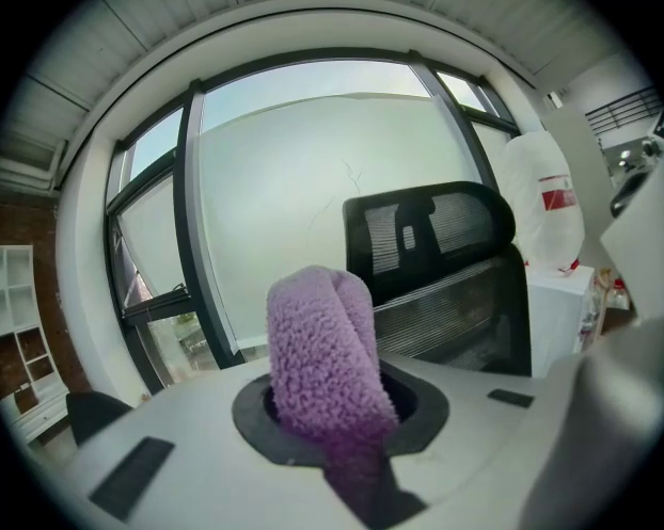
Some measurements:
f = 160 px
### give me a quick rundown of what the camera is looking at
It's a fisheye view of an indoor workspace with large dark-framed windows, mostly frosted. A fuzzy purple item sits up front on a pale surface, with a black mesh office chair behind it. There's white shelving on the left and a big white plastic bag on the right.

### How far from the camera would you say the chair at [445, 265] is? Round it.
26cm

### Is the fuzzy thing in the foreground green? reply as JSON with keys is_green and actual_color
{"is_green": false, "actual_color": "purple"}

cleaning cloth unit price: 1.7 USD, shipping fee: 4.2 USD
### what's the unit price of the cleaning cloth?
The cleaning cloth's unit price is 1.7 USD.

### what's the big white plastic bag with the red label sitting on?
a white cabinet or box

